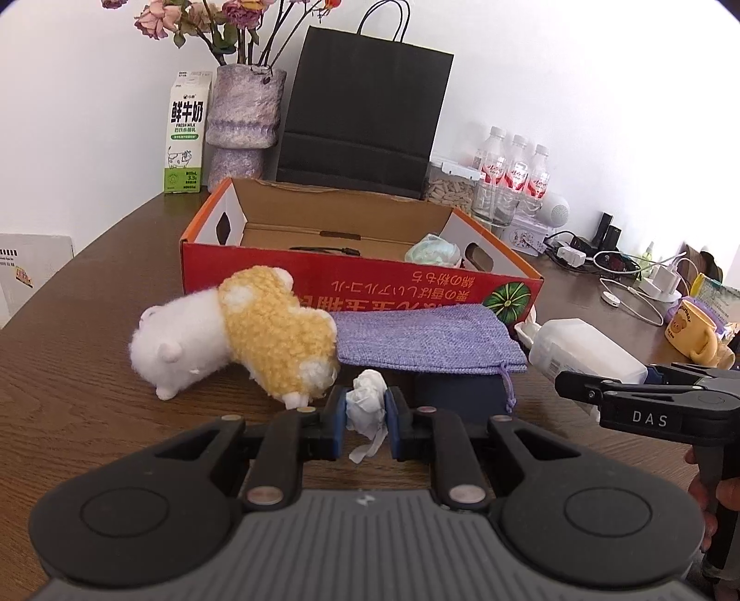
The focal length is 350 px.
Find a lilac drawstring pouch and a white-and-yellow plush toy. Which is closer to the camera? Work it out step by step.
Lilac drawstring pouch: at (458, 339), depth: about 23.7 cm
White-and-yellow plush toy: at (250, 320), depth: about 19.1 cm
Comparison: 19.1 < 23.7
Closer: white-and-yellow plush toy
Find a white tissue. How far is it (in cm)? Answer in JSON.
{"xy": [366, 405], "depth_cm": 13.0}
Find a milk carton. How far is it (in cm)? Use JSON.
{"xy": [188, 96], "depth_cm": 45.3}
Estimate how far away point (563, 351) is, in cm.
22.4
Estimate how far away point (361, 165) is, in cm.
54.9
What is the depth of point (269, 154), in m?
0.561
